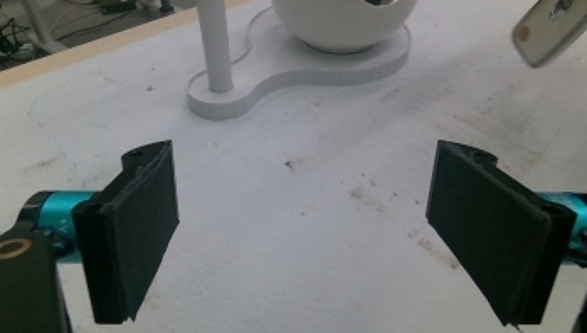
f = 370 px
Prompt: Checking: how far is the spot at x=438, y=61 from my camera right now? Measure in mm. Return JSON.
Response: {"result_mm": 369}

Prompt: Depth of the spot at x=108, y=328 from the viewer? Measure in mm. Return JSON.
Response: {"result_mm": 176}

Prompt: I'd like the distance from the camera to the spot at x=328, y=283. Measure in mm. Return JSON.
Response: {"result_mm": 199}

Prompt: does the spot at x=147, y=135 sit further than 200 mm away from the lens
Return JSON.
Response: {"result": true}

